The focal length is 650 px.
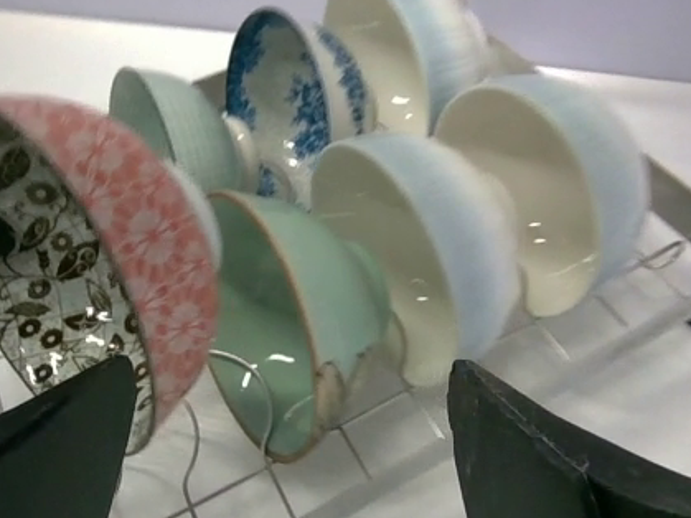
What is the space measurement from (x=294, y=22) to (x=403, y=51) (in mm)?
64

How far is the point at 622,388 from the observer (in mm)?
363

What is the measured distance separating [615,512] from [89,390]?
0.304 feet

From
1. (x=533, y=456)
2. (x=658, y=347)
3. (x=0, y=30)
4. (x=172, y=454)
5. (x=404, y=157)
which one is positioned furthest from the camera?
(x=0, y=30)

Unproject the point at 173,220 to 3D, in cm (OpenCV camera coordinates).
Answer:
(-4.5, -1.0, 16.9)

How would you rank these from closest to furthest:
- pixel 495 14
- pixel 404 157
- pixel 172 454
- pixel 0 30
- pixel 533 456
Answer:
pixel 533 456, pixel 404 157, pixel 172 454, pixel 495 14, pixel 0 30

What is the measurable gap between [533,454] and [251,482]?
26.5 centimetres

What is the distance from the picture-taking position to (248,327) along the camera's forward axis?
315 millimetres

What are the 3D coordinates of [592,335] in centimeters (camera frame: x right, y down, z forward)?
(14.4, 4.5, 38.6)

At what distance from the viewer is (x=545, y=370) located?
1.218 ft

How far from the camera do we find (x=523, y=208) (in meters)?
0.317

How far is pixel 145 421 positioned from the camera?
17.3 centimetres

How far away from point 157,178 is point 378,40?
23.8 cm

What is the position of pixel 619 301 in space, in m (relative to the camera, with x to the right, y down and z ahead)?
(0.166, 0.026, 0.402)

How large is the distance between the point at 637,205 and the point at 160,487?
0.874ft

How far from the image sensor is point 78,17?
2.003 ft

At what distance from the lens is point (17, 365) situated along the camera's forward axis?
228mm

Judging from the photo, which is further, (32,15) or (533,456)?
(32,15)

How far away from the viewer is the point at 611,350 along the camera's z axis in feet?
1.024

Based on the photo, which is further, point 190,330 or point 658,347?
point 658,347

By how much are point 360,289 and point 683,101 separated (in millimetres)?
388

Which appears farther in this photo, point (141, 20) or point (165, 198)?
point (141, 20)

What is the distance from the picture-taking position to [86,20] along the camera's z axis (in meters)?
0.605
